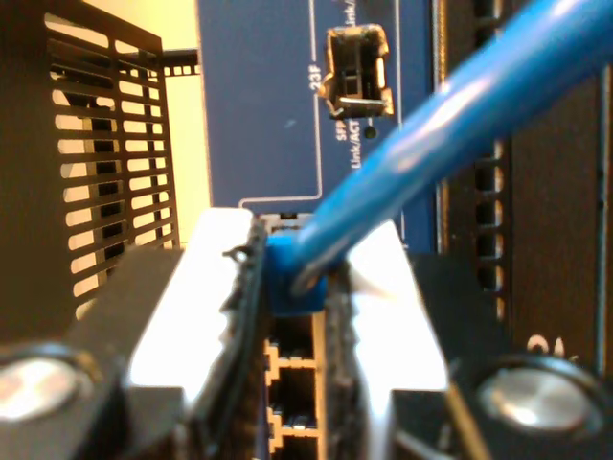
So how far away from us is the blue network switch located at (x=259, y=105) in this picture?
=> I'd estimate 11.2 cm.
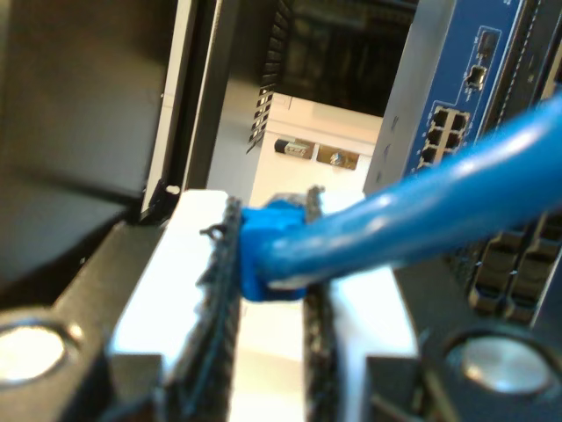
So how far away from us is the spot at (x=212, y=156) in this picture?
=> I'd estimate 42.6 cm.
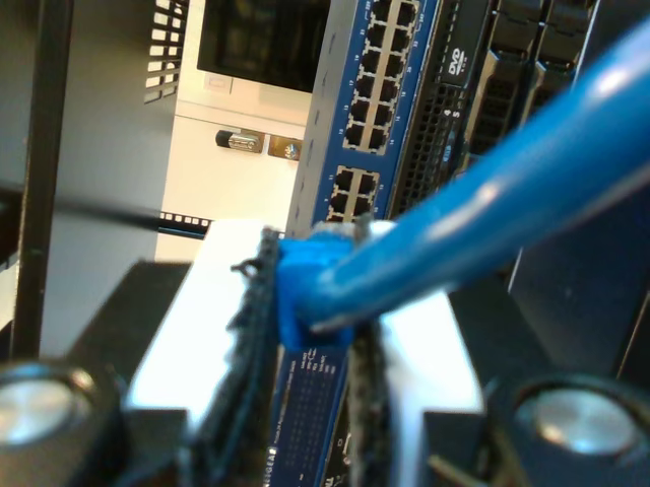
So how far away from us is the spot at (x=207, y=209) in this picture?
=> I'd estimate 299.0 cm.
